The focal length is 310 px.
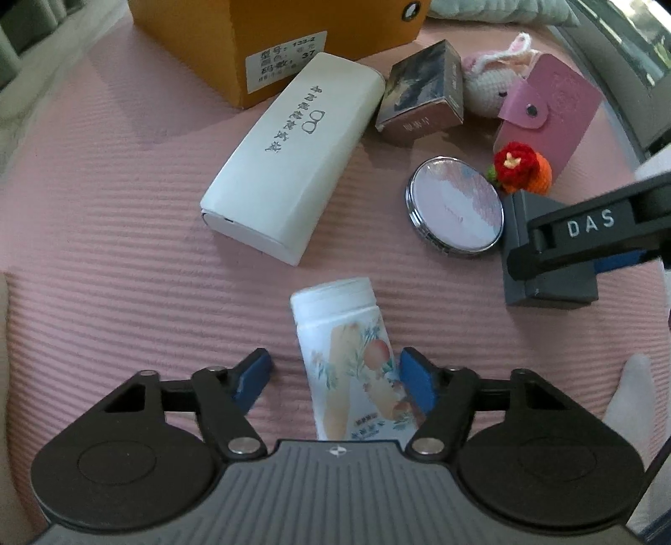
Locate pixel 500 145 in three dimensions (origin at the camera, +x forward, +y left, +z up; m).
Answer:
(0.210, -0.129, 0.110)

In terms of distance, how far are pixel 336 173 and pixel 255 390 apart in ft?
0.397

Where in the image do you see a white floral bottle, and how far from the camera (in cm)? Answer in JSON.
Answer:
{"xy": [352, 356], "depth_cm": 13.8}

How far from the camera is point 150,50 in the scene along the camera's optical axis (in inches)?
7.46

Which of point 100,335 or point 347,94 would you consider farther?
point 347,94

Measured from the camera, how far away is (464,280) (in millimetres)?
186

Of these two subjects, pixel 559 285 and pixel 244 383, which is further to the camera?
pixel 559 285

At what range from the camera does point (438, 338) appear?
6.90 inches

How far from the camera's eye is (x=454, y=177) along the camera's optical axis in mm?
196

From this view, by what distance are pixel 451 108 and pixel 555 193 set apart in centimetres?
14.2

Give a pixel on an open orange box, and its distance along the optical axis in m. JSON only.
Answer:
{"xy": [293, 37], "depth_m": 0.161}

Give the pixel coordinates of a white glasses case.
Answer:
(293, 159)

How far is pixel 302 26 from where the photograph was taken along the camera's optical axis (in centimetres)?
15.6

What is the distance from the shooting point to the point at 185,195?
0.554 feet

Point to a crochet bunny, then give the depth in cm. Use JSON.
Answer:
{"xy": [490, 87], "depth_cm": 18.6}

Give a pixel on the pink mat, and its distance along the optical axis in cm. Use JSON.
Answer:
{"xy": [125, 251], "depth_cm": 15.5}

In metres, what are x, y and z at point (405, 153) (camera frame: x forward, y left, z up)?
(0.204, -0.047, 0.090)

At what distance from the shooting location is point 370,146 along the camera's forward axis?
201 mm

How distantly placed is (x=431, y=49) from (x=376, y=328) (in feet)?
0.707

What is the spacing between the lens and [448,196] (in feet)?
0.622

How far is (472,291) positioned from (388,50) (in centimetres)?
24.0

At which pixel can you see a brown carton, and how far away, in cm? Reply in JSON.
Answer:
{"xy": [424, 97], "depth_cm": 16.9}
